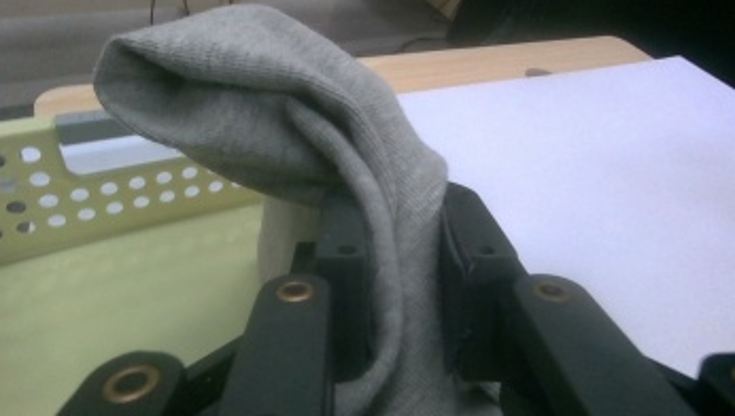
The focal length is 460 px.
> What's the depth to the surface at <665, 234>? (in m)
Somewhere near 0.389 metres.
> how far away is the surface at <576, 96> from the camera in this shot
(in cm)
About 51.9 centimetres from the camera.
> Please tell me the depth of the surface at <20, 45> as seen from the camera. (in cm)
Looks like 136.8 centimetres.
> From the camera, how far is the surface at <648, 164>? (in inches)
18.0 inches, roughly.
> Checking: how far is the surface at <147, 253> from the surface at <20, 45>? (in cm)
About 154.2 centimetres, straight-line.
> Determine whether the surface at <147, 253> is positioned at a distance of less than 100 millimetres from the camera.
No
